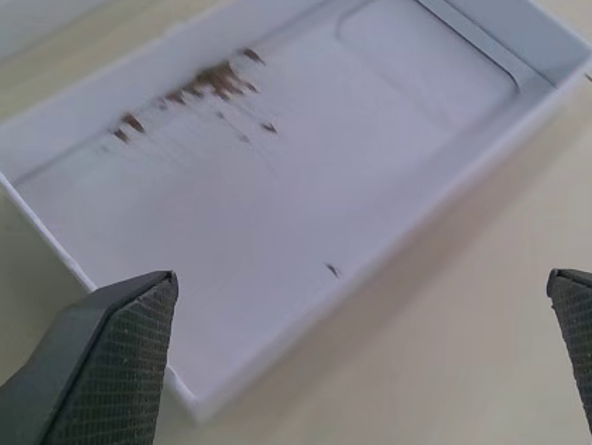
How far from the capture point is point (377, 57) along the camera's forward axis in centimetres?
31.4

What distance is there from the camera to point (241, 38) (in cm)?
30.0

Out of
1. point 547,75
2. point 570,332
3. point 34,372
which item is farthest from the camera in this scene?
point 547,75

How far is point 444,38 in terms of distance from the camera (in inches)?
12.81

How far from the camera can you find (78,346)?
6.9cm

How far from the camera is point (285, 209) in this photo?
26.2 cm

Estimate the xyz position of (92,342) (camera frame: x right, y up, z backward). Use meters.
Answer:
(-0.026, -0.015, -0.071)

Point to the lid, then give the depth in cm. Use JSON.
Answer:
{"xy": [282, 152], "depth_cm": 27.8}

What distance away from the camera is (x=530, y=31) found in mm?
309

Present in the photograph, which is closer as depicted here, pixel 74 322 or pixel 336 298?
pixel 74 322

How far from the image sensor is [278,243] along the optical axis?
252 millimetres

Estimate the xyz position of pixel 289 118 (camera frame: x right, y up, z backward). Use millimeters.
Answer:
(-3, 53, -289)

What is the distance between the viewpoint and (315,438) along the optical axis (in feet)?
0.678

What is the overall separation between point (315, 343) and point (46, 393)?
6.66 inches

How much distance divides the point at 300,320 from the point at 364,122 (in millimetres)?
121

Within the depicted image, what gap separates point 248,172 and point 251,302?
68 mm

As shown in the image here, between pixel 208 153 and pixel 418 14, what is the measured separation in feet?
0.515

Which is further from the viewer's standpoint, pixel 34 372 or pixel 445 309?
pixel 445 309
